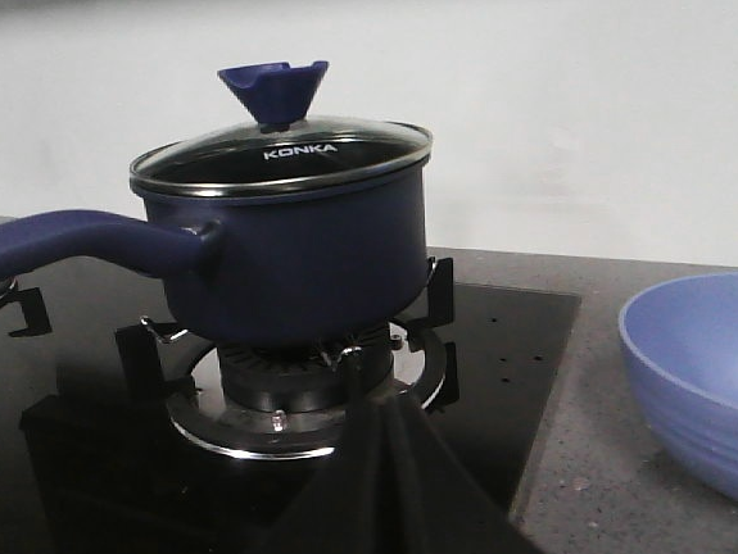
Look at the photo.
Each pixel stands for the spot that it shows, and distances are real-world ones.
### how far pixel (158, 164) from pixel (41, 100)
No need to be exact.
55cm

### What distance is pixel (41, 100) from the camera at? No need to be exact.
78cm

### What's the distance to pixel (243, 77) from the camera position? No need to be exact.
33cm

